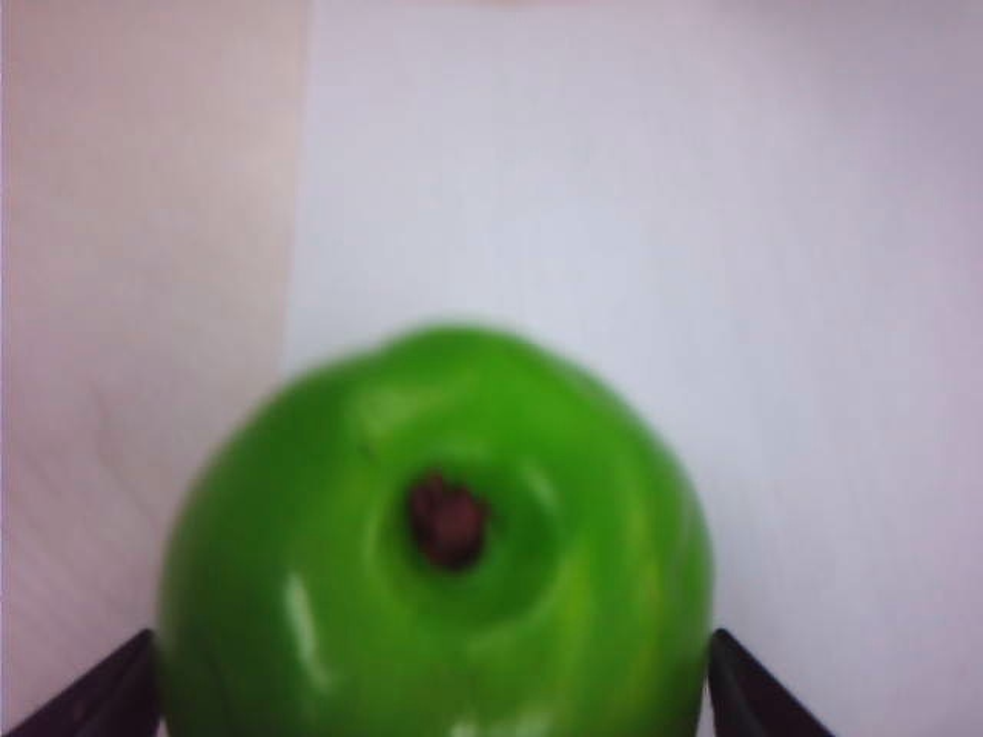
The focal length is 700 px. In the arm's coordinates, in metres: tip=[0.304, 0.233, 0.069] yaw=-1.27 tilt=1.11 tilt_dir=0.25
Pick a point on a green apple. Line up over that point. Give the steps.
Green apple: pixel (436, 570)
Going straight down, the gripper lands at: (435, 638)
Gap right in the image: about 0.000 m
Gap up in the image: about 0.002 m
Image right, in the arm's axes = (cos(yaw), sin(yaw)) = (cos(-1.27), sin(-1.27)) = (0.296, -0.955)
Image up, in the arm's axes = (-sin(yaw), cos(yaw)) = (0.955, 0.296)
Move = gap right * image right + gap up * image up = 0.000 * (0.296, -0.955) + 0.002 * (0.955, 0.296) = (0.002, 0.001) m
Goal = tip + move = (0.304, 0.233) + (0.002, 0.001) = (0.306, 0.234) m
Length of the move = sqrt(0.002^2 + 0.001^2) = 0.002 m
Already lined up (within 0.02 m)? 0.002 < 0.02, so yes
